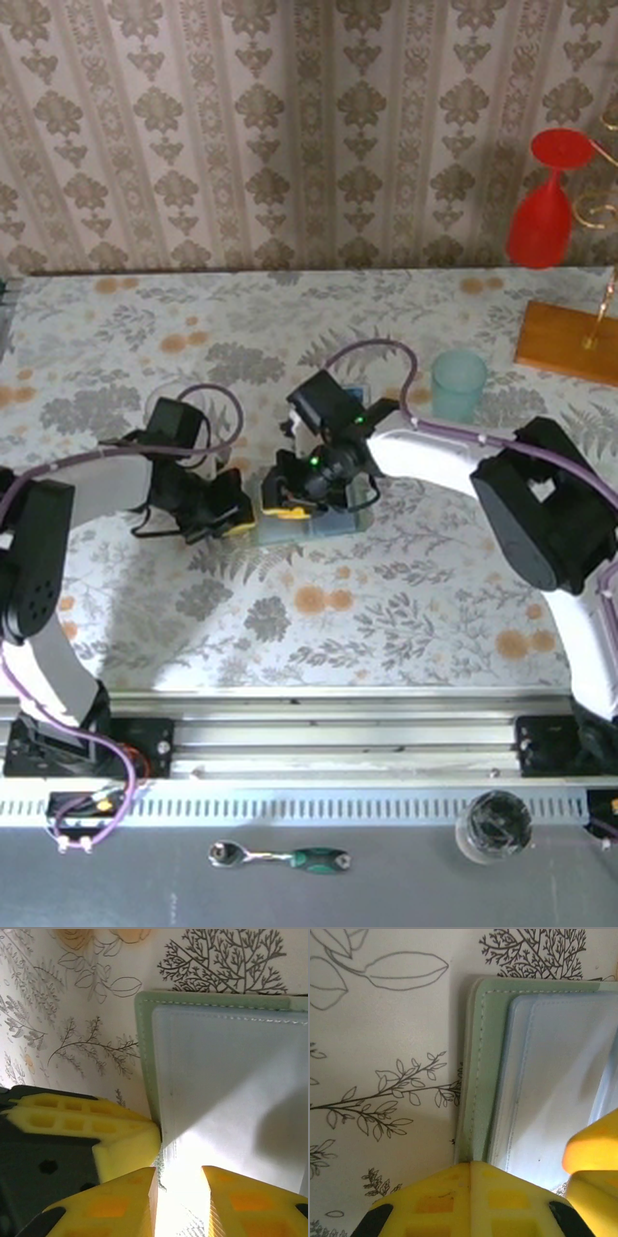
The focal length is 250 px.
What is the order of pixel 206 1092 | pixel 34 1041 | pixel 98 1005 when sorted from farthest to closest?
pixel 34 1041 > pixel 98 1005 > pixel 206 1092

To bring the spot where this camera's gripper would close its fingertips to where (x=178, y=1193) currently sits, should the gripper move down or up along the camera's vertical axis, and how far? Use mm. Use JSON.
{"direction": "down", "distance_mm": 25}

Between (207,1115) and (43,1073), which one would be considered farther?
(43,1073)

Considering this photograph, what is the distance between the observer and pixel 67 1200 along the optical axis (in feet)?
0.225

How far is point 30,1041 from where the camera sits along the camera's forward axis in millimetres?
206

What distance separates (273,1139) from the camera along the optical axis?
0.083m

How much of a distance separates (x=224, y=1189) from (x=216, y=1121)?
0.033 m

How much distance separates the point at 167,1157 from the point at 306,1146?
71 millimetres

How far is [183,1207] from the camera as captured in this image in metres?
0.139

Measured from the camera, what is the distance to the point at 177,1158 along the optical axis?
4.88 inches

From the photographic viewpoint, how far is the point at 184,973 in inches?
3.48

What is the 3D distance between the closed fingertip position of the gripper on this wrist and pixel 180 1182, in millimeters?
41

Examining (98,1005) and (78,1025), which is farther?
(78,1025)

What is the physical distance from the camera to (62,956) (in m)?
0.136

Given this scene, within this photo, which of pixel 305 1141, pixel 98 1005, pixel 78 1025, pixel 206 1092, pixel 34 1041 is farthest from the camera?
pixel 34 1041

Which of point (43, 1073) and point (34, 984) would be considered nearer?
point (34, 984)

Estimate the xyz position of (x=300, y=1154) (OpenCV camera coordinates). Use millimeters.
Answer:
(48, 24, 78)

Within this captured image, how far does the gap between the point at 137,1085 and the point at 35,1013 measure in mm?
104

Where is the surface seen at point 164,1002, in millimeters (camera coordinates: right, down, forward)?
(4, -32, 99)

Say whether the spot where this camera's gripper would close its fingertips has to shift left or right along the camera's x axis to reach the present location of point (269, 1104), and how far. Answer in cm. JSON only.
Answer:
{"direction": "right", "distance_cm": 2.9}

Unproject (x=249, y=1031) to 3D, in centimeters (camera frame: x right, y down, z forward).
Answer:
(3.0, -1.6, 7.7)

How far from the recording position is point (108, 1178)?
0.097 m

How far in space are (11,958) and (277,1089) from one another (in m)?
0.192

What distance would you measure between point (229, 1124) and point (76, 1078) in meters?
0.115

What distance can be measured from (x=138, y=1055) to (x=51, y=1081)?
11.2cm

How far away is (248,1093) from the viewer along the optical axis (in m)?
0.084

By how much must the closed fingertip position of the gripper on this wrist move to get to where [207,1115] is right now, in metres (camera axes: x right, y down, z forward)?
(0.012, -0.022, 0.008)
